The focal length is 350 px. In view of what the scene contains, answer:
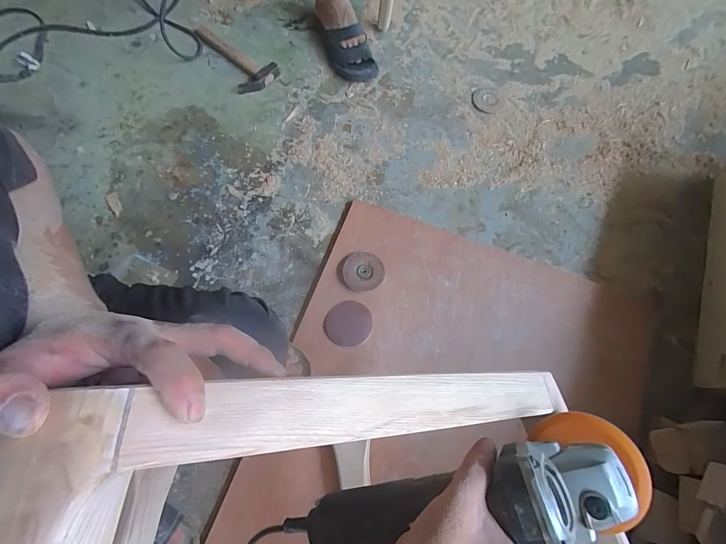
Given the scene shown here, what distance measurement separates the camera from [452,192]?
86.0 centimetres

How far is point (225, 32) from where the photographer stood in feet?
3.34

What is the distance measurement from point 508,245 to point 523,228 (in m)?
0.06

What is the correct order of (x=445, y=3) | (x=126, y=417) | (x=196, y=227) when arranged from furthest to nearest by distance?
(x=445, y=3) → (x=196, y=227) → (x=126, y=417)

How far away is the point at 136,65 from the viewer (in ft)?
3.12

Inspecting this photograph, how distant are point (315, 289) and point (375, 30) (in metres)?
0.80

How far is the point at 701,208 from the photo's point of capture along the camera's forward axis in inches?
34.30

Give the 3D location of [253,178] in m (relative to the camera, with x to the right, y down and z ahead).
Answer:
(-0.271, -0.232, 0.854)

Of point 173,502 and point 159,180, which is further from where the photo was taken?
point 159,180

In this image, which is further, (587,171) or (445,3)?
(445,3)

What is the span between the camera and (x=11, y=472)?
0.515 feet

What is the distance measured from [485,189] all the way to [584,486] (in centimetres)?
72.6

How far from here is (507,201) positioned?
2.811 ft

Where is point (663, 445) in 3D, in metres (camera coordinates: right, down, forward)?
(0.567, 0.328, 0.653)

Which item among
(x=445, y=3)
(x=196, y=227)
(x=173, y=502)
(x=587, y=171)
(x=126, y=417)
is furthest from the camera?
(x=445, y=3)

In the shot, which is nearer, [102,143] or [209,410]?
[209,410]

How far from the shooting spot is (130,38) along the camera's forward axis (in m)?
0.97

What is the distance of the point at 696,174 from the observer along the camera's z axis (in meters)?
0.90

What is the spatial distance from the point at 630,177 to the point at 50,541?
3.833 ft

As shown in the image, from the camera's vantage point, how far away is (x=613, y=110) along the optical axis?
96.1 centimetres

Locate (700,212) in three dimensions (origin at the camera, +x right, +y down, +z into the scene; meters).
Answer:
(0.846, -0.149, 0.868)

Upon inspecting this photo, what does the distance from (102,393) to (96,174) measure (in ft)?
2.92

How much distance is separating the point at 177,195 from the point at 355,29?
636 millimetres
